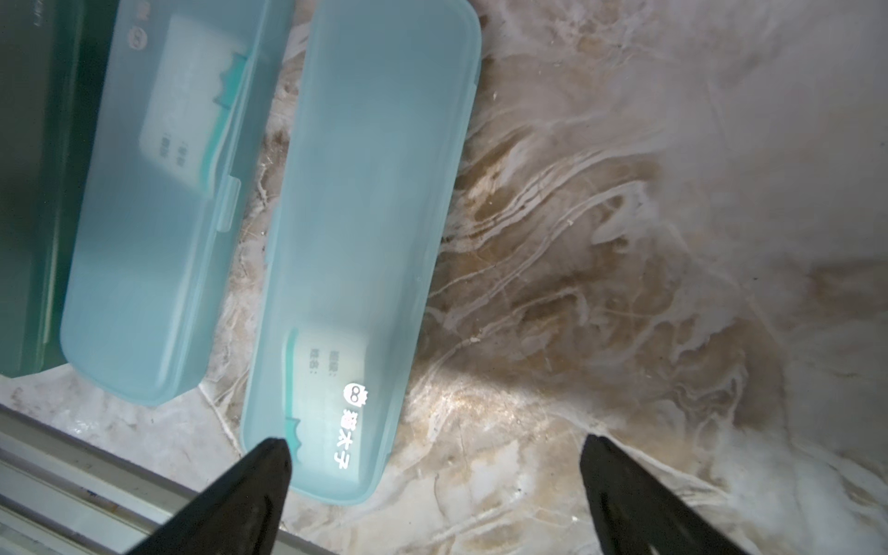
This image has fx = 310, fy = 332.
Operator: how much the gripper must go left-right, up-down and front-back for touching the light blue case @ 195,52 in metres? Answer in JSON. Use signs: + is right and up and forward.
Robot: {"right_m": -0.110, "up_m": 0.109, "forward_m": 0.104}
